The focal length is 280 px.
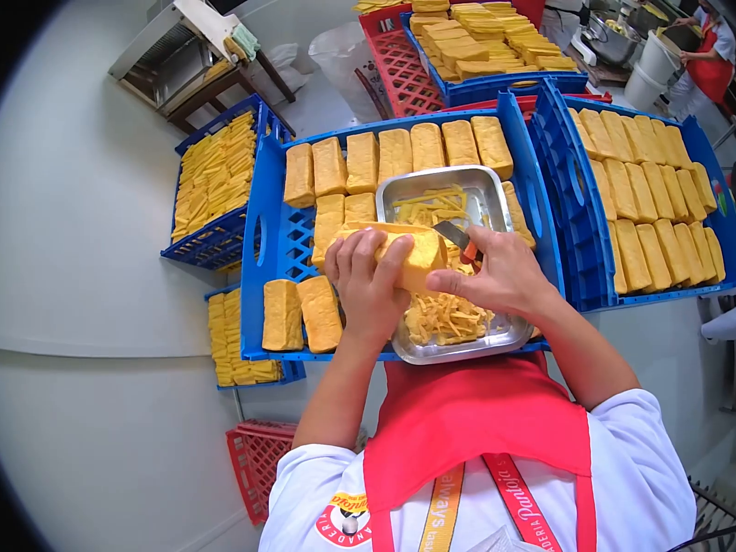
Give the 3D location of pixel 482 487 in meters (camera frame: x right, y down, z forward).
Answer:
(0.090, 0.176, 0.171)

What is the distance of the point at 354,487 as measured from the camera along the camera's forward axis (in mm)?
228

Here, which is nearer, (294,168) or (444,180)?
(444,180)

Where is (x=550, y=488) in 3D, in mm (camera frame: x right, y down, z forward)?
(141, 171, 141)

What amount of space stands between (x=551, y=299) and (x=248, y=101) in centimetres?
165.5

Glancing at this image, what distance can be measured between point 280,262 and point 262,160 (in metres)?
0.231

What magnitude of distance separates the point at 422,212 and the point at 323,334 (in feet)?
0.896

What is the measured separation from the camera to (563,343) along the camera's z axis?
0.813 feet

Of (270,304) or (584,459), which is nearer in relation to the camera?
(584,459)

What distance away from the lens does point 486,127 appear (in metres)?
0.477

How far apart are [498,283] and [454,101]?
25.25 inches

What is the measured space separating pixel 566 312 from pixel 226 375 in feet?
5.044

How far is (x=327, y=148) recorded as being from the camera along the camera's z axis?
0.558 meters

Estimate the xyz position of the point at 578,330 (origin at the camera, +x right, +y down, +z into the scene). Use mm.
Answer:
(225, 58, 239)

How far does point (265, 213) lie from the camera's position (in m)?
0.562

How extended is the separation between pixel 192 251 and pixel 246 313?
3.490 ft

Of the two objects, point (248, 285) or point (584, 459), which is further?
point (248, 285)

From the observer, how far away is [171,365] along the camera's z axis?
3.999 feet

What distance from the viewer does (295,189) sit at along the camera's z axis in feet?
1.834

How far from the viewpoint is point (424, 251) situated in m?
0.288

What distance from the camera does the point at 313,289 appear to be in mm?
522
